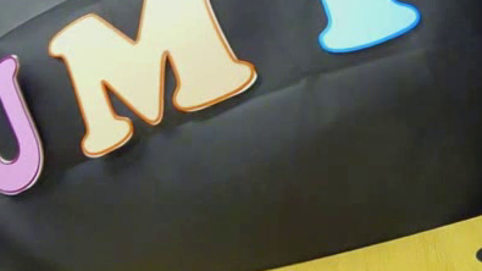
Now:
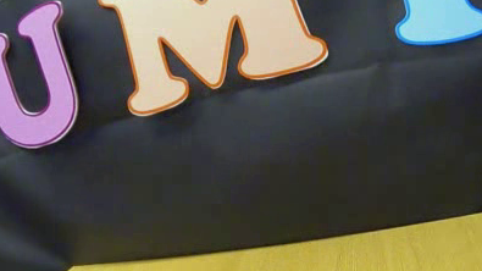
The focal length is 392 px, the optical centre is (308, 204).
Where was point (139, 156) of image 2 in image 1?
[101, 196]
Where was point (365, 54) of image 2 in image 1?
[293, 70]
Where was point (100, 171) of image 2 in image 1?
[68, 214]
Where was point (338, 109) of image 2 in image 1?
[276, 125]
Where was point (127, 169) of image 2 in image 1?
[91, 209]
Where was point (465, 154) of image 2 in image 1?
[416, 153]
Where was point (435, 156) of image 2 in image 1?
[384, 160]
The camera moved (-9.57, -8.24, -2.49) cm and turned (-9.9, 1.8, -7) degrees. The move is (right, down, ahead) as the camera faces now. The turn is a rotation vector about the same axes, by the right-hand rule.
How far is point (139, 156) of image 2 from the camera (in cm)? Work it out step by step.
Match in image 1: (101, 196)
Lens distortion: too large to triangulate
Depth ≈ 67.5 cm
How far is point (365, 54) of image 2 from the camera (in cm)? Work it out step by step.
Match in image 1: (293, 70)
Lens distortion: too large to triangulate
Depth ≈ 57.9 cm
